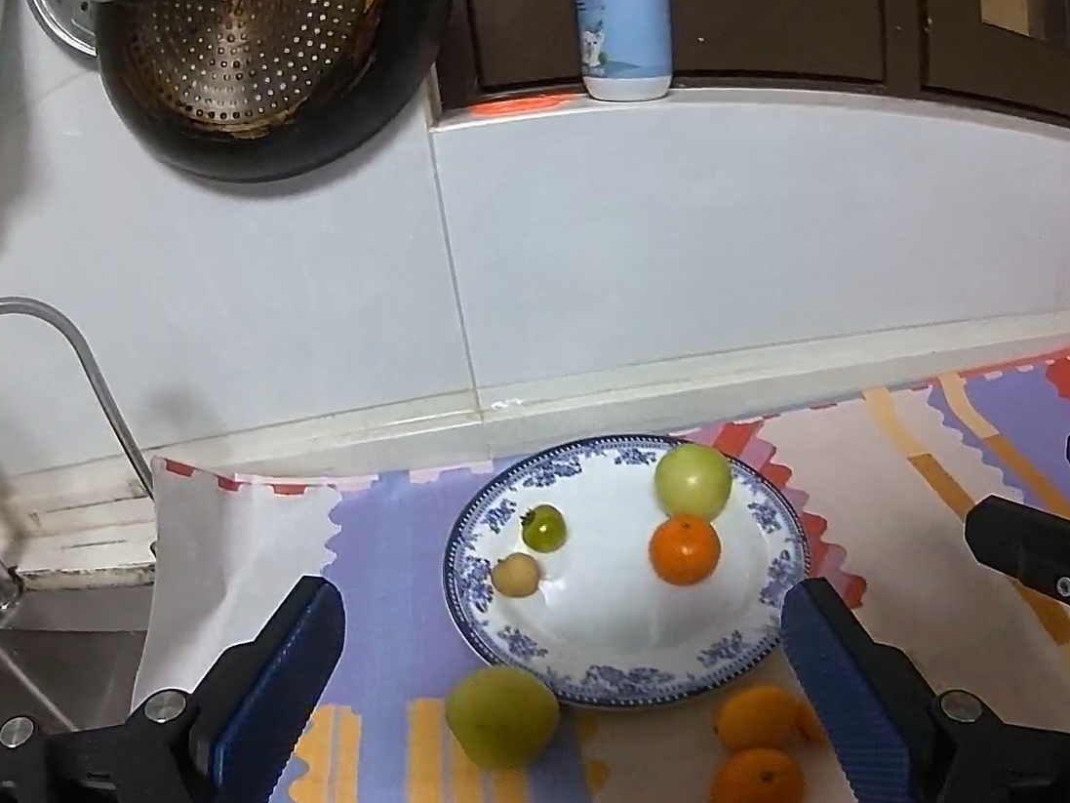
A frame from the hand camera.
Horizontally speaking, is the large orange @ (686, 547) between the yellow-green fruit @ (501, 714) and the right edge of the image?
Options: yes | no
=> yes
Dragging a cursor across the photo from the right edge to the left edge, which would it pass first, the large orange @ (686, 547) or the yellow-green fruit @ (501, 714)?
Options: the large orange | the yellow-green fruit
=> the large orange
